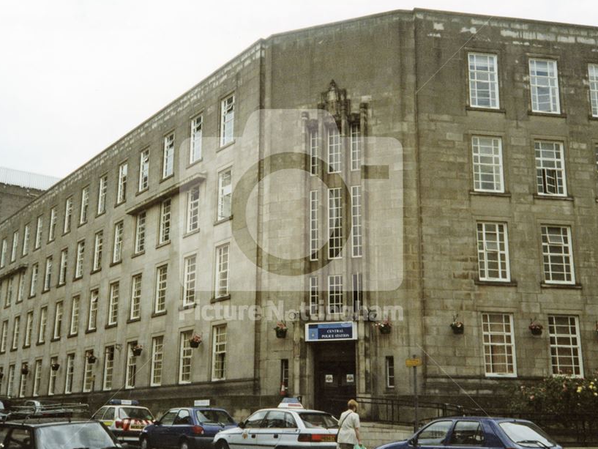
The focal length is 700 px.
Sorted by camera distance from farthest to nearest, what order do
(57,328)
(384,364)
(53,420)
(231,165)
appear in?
1. (57,328)
2. (231,165)
3. (384,364)
4. (53,420)

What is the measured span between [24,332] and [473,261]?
121 ft

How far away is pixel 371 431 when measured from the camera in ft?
76.2

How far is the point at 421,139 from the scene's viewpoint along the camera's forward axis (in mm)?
28291

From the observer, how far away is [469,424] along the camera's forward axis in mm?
14698

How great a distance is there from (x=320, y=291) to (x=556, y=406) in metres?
9.55

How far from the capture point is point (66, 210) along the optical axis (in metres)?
49.3

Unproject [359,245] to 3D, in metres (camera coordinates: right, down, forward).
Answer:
(2.42, 0.85, 27.93)

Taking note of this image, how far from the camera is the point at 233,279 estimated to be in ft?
101

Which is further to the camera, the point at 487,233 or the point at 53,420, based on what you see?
the point at 487,233

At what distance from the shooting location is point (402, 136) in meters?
28.2

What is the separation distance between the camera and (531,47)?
30.1 metres

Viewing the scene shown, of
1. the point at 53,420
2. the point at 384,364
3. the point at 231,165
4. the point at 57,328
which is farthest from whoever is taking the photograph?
the point at 57,328

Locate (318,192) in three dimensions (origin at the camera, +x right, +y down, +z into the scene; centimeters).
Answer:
(82, -135, 2920)

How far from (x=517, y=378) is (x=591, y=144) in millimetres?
10439

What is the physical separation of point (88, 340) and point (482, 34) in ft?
92.8

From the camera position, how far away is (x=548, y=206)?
28.4 m

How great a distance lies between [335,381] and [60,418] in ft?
56.1

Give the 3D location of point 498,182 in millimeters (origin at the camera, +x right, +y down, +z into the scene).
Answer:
(8152, -1740, 28701)

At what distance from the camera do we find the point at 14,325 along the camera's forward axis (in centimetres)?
5393

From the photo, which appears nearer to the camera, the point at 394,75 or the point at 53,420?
the point at 53,420

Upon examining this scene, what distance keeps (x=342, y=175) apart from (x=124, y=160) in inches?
732
